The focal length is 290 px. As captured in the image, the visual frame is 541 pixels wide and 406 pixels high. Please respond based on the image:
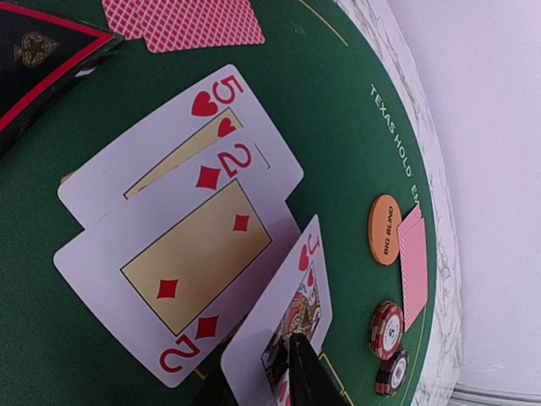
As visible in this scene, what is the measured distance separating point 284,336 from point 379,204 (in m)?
0.127

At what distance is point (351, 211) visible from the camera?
0.541ft

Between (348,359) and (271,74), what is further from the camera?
(348,359)

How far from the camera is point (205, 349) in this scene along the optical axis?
99 millimetres

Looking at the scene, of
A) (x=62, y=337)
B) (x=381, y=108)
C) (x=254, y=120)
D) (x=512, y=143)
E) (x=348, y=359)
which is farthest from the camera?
(x=512, y=143)

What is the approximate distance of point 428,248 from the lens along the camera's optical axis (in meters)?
0.255

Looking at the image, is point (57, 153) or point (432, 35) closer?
point (57, 153)

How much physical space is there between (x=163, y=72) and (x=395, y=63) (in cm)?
25.0

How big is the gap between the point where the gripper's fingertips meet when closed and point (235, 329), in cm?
1.9

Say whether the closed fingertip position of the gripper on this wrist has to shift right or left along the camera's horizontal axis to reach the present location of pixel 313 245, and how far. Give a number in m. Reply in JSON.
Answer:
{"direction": "right", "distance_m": 0.019}

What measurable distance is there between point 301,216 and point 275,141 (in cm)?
3.7

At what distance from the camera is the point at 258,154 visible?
0.122m

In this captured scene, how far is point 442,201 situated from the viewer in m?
0.312

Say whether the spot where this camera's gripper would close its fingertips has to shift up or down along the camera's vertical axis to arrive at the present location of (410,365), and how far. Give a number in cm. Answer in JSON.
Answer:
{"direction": "down", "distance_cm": 10.7}

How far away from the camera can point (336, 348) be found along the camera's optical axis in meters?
0.150

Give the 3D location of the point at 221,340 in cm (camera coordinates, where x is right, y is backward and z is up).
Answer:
(-1.6, -10.3, -5.4)

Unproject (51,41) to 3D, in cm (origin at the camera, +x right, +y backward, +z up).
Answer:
(-6.3, -6.1, 4.7)

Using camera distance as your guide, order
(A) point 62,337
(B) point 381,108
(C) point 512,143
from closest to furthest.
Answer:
(A) point 62,337, (B) point 381,108, (C) point 512,143

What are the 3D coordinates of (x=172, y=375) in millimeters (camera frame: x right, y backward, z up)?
(-33, -89, -63)

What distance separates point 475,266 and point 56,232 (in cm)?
49.7

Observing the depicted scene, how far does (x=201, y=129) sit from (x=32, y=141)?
6.1 centimetres

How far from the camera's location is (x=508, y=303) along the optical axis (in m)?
0.332

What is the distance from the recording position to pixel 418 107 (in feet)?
0.924

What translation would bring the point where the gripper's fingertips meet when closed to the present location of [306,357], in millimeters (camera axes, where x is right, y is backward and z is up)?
(12, 17, 6)

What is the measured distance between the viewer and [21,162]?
0.064 m

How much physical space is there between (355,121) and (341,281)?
101mm

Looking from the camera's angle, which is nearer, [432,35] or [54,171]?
[54,171]
